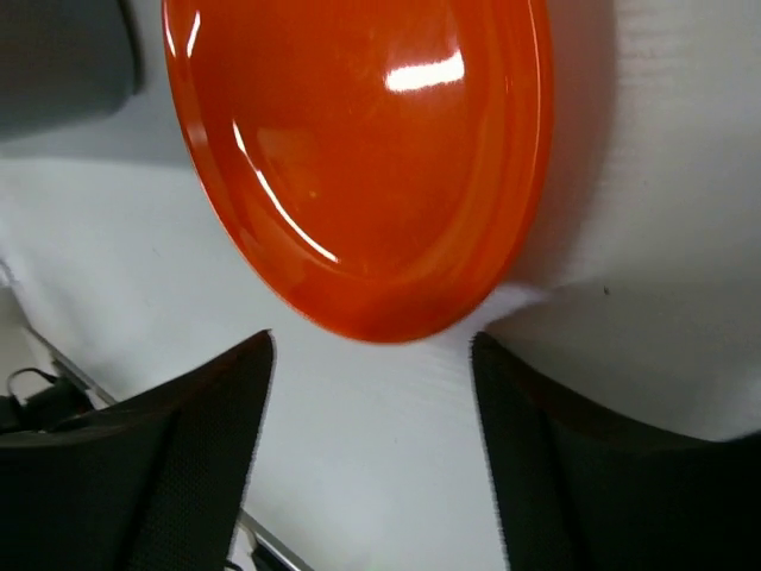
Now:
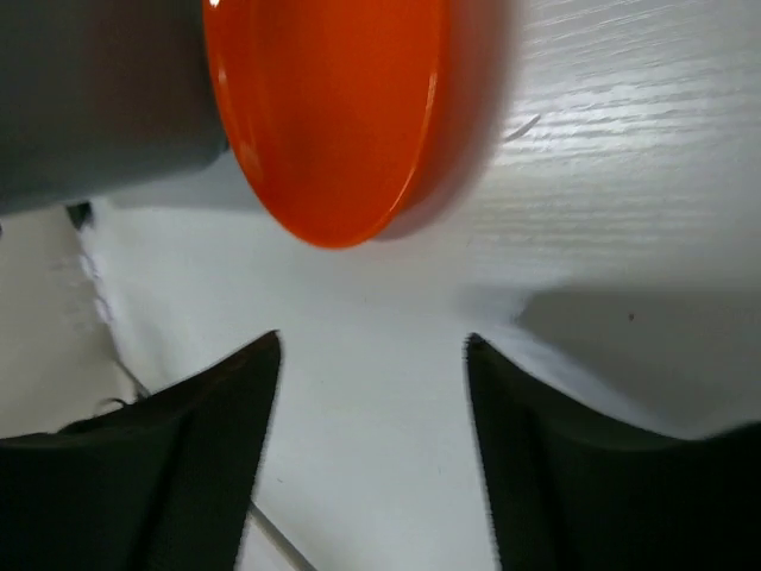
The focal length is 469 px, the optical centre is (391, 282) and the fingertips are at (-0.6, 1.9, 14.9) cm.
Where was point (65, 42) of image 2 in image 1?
out of view
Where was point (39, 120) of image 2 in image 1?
out of view
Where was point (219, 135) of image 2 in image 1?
[126, 74]
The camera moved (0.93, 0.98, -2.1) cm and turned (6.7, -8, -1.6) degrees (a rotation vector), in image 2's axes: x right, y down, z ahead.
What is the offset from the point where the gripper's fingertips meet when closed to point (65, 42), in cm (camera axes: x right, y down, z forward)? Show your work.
In image 1: out of view, so can't triangulate
Depth ≈ 19.4 cm
Right of the camera ≈ -13.7 cm
Down from the camera ≈ -10.1 cm
From the fingertips = (right, down, depth) − fingertips = (-13.7, -10.1, 19.4) − (-0.6, 1.9, 14.9) = (-13.1, -12.0, 4.5) cm
Between the fingers? no
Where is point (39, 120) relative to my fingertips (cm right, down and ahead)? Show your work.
In image 1: out of view, so can't triangulate
Depth ≈ 19.1 cm
Right of the camera ≈ -14.5 cm
Down from the camera ≈ -6.7 cm
From the fingertips = (right, down, depth) − fingertips = (-14.5, -6.7, 19.1) − (-0.6, 1.9, 14.9) = (-13.9, -8.6, 4.2) cm
Between the fingers? no
